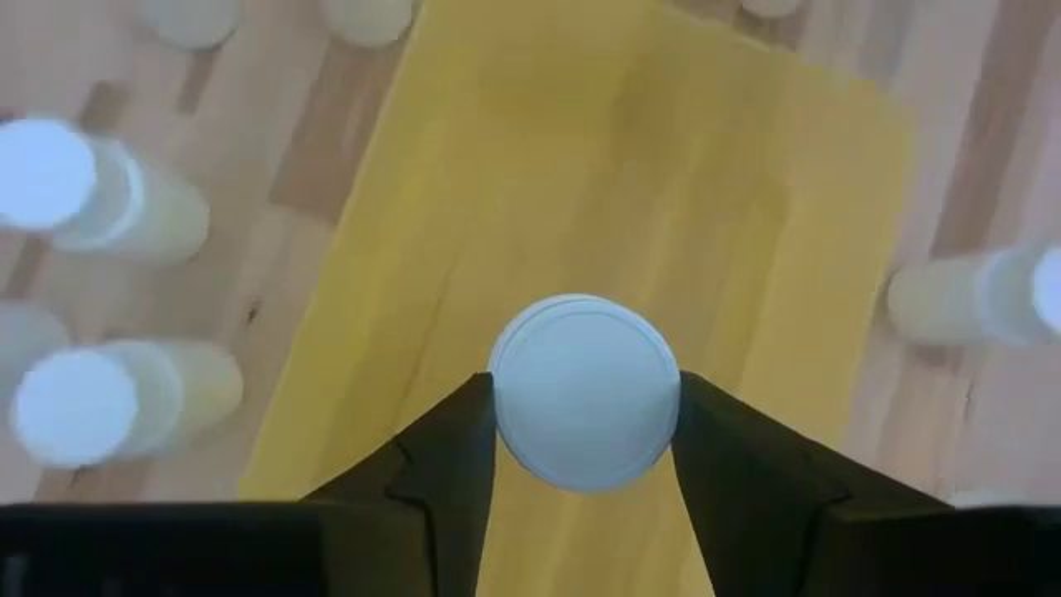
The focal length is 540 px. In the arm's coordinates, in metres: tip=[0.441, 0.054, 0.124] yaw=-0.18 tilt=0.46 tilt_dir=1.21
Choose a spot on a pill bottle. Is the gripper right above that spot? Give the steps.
Pill bottle: pixel (584, 393)
Going straight down, the gripper lands at: (586, 394)
Offset right in the picture ≈ -0.002 m
Offset up in the picture ≈ 0.001 m
Picture right, in the arm's axes = (cos(yaw), sin(yaw)) = (cos(-0.18), sin(-0.18)) = (0.984, -0.179)
Picture up, in the arm's axes = (-sin(yaw), cos(yaw)) = (0.179, 0.984)
Move = offset right × picture right + offset up × picture up = -0.002 × (0.984, -0.179) + 0.001 × (0.179, 0.984) = (-0.002, 0.001) m
Target = tip + move = (0.441, 0.054) + (-0.002, 0.001) = (0.439, 0.055) m
Length of the move = √((-0.002)² + 0.001²) = 0.002 m
Lined up (within 0.02 m)? 0.002 < 0.02, so yes
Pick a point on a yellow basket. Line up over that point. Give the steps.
Yellow basket: pixel (663, 199)
Going straight down, the gripper lands at: (586, 394)
Offset right in the picture ≈ 0.063 m
Offset up in the picture ≈ 0.081 m
Picture right, in the arm's axes = (cos(yaw), sin(yaw)) = (cos(-0.18), sin(-0.18)) = (0.984, -0.179)
Picture up, in the arm's axes = (-sin(yaw), cos(yaw)) = (0.179, 0.984)
Move = offset right × picture right + offset up × picture up = 0.063 × (0.984, -0.179) + 0.081 × (0.179, 0.984) = (0.076, 0.068) m
Target = tip + move = (0.441, 0.054) + (0.076, 0.068) = (0.517, 0.122) m
Length of the move = √(0.076² + 0.068²) = 0.102 m
Already lined up (within 0.02 m)? 0.102 ≥ 0.02, so no
